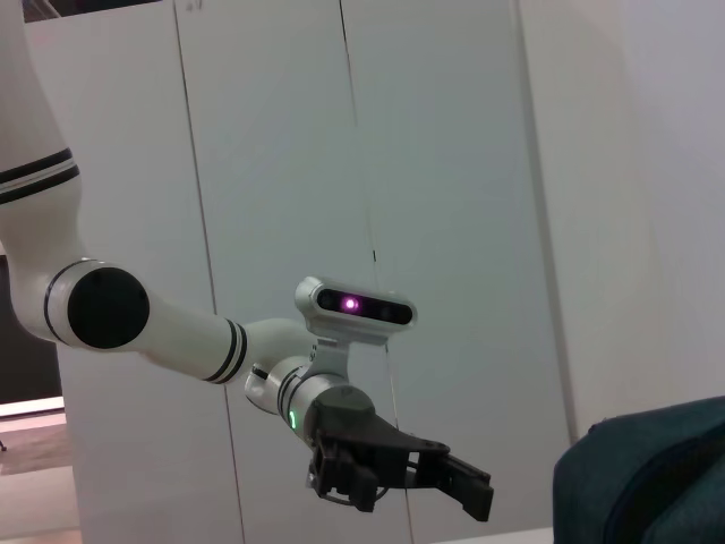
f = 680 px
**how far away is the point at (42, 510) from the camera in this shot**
3.216m

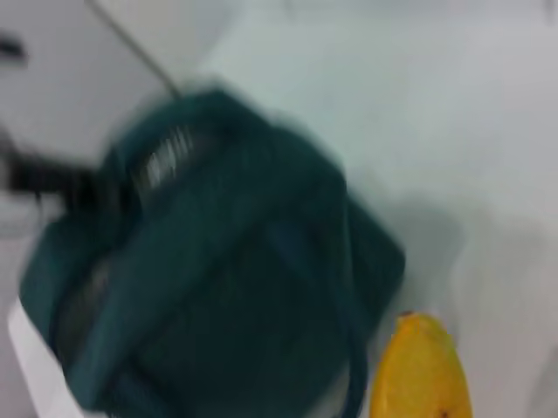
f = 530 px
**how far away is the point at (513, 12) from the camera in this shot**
0.490m

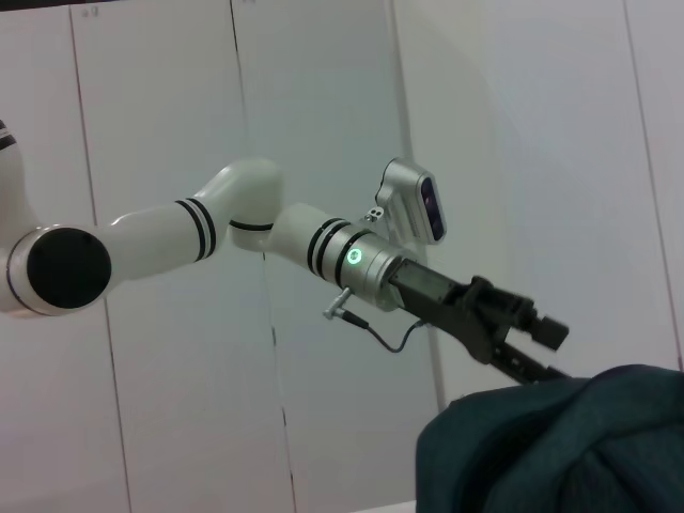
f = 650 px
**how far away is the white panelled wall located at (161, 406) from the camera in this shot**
1.488m

